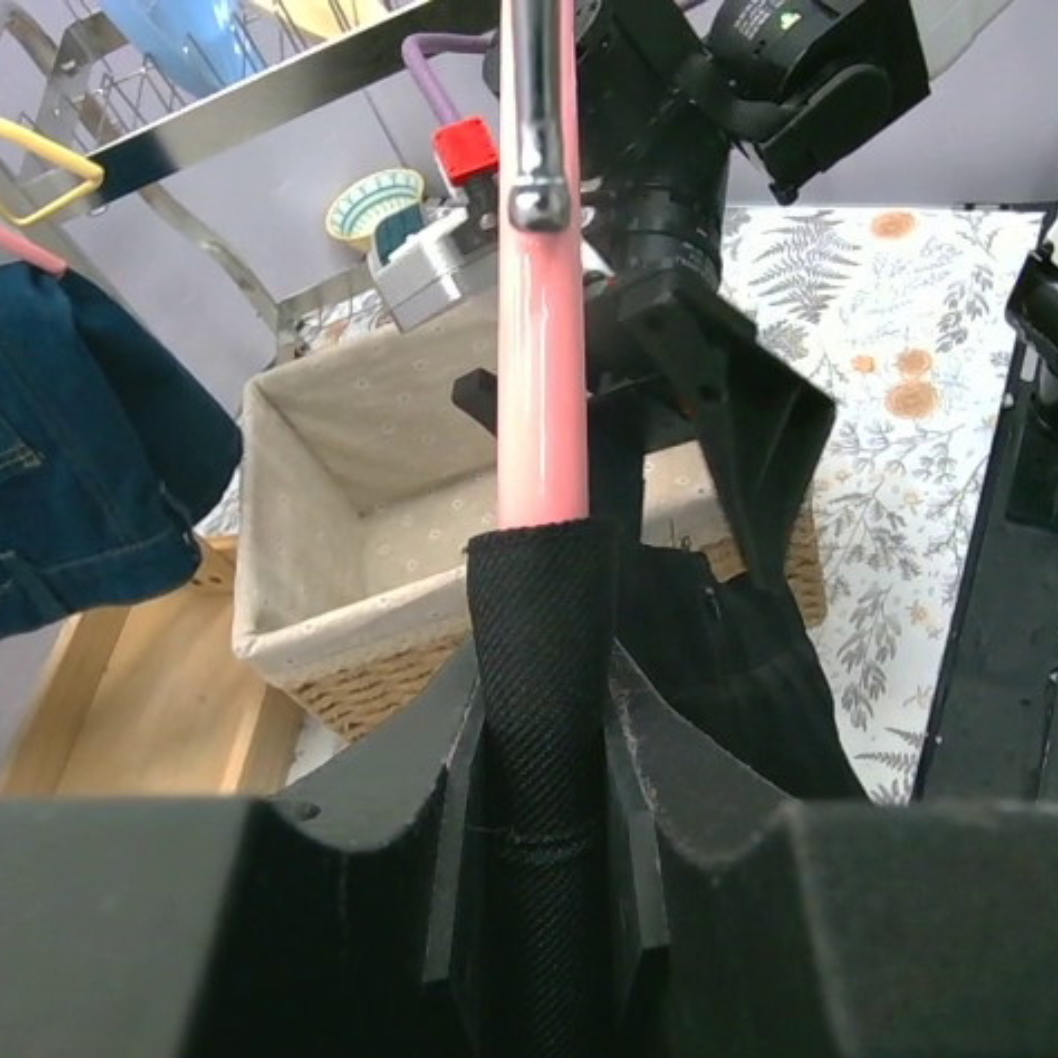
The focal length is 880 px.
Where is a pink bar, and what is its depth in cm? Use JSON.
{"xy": [539, 313], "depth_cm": 11.2}
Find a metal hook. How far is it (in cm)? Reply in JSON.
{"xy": [539, 206], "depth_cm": 11.1}
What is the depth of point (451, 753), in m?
0.091
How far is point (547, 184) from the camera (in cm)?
11.2
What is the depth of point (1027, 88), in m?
0.737
